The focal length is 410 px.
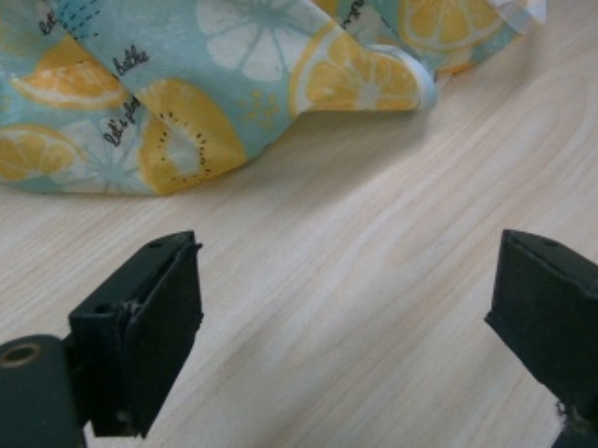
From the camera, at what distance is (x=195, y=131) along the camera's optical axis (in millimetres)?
142

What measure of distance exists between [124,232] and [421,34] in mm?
143

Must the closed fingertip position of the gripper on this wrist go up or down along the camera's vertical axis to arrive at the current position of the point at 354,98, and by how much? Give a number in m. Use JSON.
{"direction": "up", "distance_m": 0.051}

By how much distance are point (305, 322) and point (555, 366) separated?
0.071 meters

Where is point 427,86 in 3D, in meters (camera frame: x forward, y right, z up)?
(0.154, 0.049, 0.053)

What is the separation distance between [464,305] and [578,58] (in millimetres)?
141

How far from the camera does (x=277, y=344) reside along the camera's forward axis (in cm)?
12.5

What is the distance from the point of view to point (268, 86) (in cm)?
13.3

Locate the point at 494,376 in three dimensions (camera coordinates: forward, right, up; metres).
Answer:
(0.118, 0.058, -0.046)

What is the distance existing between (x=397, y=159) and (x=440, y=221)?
3.1 centimetres

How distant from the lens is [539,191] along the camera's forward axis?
0.489ft

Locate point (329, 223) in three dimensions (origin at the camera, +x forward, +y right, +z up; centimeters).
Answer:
(14.5, 1.1, 0.0)

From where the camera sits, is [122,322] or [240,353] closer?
[122,322]

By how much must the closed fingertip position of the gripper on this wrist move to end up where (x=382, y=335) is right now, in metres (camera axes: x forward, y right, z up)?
(0.012, 0.012, -0.027)

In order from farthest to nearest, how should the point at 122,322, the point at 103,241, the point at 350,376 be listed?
the point at 103,241 → the point at 350,376 → the point at 122,322

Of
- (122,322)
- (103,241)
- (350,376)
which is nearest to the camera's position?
(122,322)

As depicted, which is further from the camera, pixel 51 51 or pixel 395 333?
pixel 51 51

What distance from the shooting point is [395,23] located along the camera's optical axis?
16.9cm

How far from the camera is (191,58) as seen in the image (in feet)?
0.429

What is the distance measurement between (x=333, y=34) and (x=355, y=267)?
0.077 metres

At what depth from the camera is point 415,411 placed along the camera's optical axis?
114 mm

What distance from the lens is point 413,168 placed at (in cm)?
15.6

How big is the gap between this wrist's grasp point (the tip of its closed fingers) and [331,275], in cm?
2.5

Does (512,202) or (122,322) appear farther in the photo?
(512,202)

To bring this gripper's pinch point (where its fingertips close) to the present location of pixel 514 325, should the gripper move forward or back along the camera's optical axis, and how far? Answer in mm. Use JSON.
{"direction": "back", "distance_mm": 26}

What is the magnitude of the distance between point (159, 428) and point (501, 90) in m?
0.184

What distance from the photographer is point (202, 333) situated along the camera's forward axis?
5.02 inches
